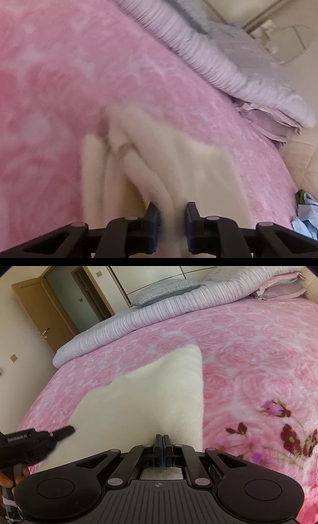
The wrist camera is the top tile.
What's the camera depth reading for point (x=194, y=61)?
83.4 cm
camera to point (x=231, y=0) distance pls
208.6 cm
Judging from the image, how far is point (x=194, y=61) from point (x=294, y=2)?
200.3 cm
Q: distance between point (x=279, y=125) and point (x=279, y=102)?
25.6 cm
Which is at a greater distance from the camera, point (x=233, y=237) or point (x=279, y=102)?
point (x=279, y=102)
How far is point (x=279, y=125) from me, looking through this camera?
120.4 cm
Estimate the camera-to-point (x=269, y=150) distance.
106.2 cm
